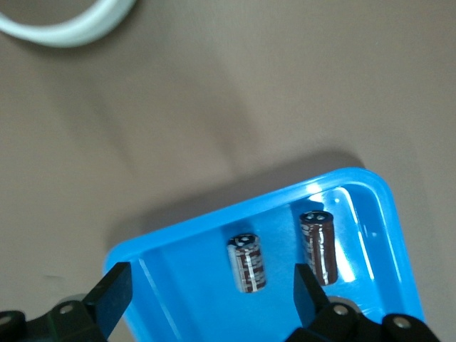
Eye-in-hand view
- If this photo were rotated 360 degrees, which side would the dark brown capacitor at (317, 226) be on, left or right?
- Right
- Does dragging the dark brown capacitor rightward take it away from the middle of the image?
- Yes
